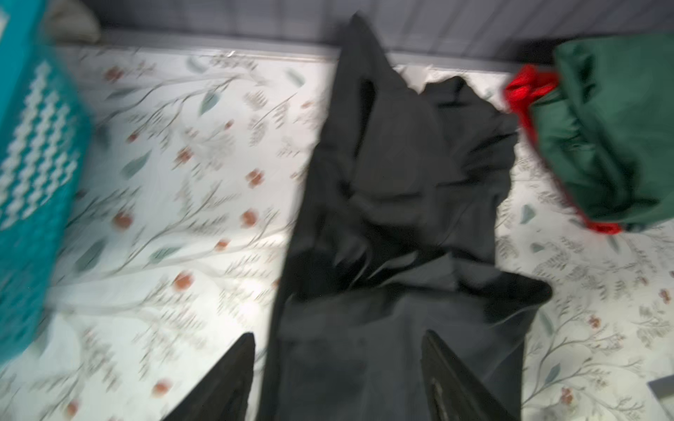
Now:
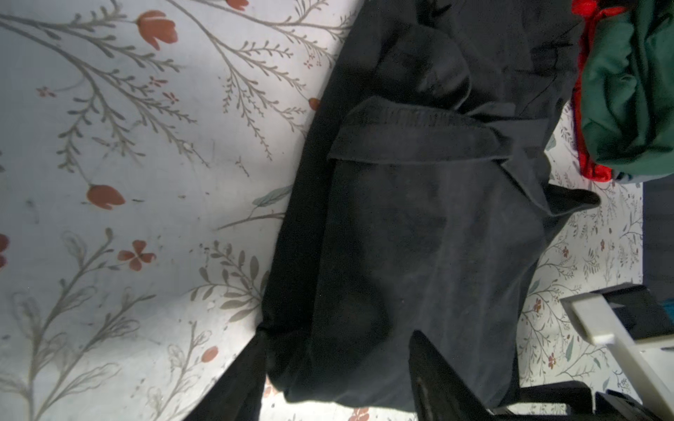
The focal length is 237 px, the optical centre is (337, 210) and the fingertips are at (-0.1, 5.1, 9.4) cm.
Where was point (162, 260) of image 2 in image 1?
out of view
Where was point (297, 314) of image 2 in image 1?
out of view
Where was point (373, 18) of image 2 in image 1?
[306, 212]
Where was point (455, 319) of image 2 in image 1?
out of view
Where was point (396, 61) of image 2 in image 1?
[322, 240]
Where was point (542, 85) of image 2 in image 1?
[470, 195]
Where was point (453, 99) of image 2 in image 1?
[357, 268]
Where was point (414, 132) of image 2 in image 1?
[319, 316]
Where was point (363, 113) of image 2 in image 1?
[288, 307]
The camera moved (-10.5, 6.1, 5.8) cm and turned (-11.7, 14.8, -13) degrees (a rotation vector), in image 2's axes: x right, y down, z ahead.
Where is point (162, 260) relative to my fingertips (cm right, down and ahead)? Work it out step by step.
In image 1: out of view, so can't triangulate
Depth by eye ≈ 10.9 cm
Right of the camera = (x − centre x) × depth / focal length = (162 − 337) × 10.9 / 237 = -8.0 cm
Down from the camera = (y − centre y) × depth / focal length = (260 − 210) × 10.9 / 237 = 2.3 cm
Offset = (right, down, depth) − fingertips = (-8.0, 2.3, 10.9) − (-0.1, 5.1, 9.4) = (-7.9, -2.8, 1.5) cm
Between the fingers? no
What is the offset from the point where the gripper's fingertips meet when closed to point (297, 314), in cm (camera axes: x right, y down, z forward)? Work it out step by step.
In image 1: out of view, so can't triangulate
Depth by eye ≈ 13.1 cm
Right of the camera ≈ -2.2 cm
Down from the camera ≈ 5.4 cm
Offset = (right, down, depth) − fingertips = (-2.2, 5.4, 13.1) − (-0.1, 5.1, 9.4) = (-2.1, 0.3, 3.7) cm
Between the fingers? no
